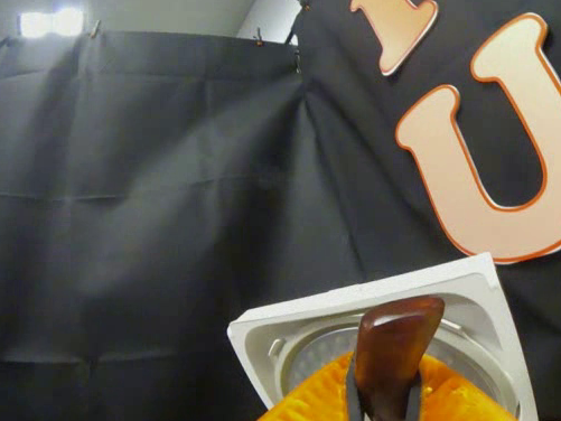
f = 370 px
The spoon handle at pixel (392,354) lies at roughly 98 millimetres from the camera.
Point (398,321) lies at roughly 95 millimetres from the camera.
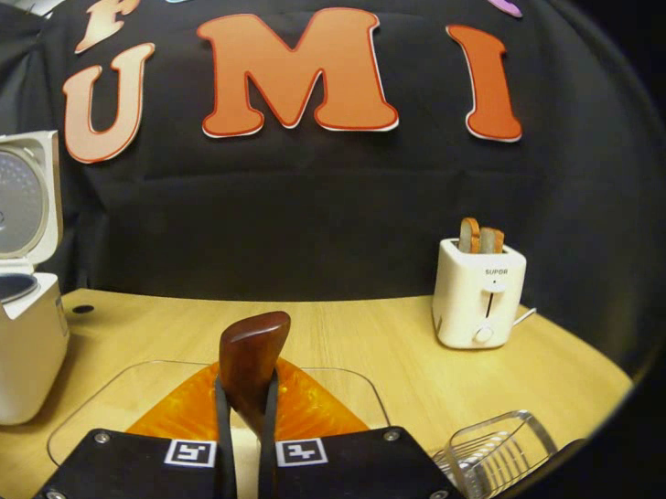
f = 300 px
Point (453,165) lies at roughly 523 millimetres from the camera.
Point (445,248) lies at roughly 514 millimetres from the camera.
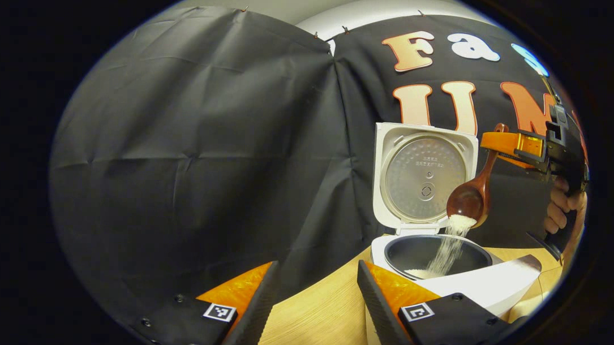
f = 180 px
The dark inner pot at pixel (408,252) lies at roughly 314 millimetres from the camera.
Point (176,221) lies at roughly 421 millimetres from the camera.
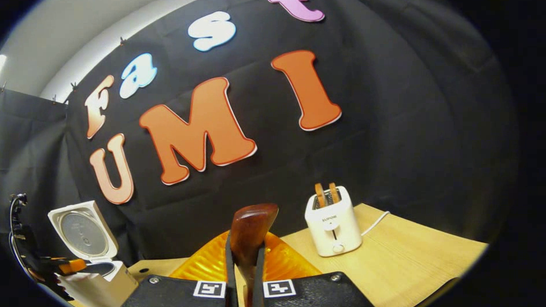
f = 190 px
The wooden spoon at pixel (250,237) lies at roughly 101 millimetres from the camera.
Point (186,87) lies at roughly 561 millimetres from the camera.
